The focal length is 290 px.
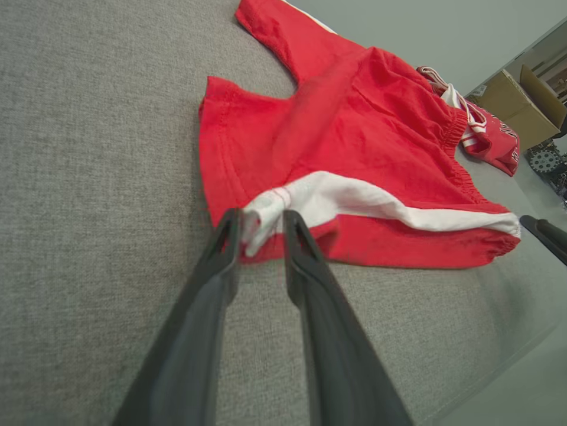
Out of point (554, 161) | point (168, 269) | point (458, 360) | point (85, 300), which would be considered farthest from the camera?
point (554, 161)

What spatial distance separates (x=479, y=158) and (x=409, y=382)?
0.353m

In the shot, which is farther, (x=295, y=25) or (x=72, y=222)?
(x=295, y=25)

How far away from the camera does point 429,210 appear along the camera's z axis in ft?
0.738

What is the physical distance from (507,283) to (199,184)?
13.09 inches

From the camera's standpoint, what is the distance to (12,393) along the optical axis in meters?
0.079

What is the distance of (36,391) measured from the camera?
0.083m

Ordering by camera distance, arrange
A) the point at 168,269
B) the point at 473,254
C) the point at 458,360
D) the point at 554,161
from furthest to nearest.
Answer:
the point at 554,161, the point at 473,254, the point at 458,360, the point at 168,269

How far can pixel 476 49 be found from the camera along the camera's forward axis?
912 mm

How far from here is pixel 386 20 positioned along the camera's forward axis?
2.510 feet

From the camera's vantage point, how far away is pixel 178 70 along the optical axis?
17.1 centimetres

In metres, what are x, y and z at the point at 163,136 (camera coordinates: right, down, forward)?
(-0.062, -0.040, 0.144)

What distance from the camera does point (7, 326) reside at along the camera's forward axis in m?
0.083

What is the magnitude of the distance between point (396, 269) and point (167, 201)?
0.164m

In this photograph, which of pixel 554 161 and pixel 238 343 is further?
pixel 554 161

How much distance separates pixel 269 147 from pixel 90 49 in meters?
0.112

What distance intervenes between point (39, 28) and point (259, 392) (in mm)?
207

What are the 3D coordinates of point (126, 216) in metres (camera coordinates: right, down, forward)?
(-0.067, 0.002, 0.117)

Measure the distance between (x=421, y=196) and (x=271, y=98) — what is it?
0.489 feet

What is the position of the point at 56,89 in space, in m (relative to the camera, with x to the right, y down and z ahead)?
(-0.105, -0.058, 0.121)

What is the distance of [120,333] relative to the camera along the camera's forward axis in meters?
0.102

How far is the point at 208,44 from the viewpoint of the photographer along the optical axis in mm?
201

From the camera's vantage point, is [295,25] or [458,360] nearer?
[458,360]
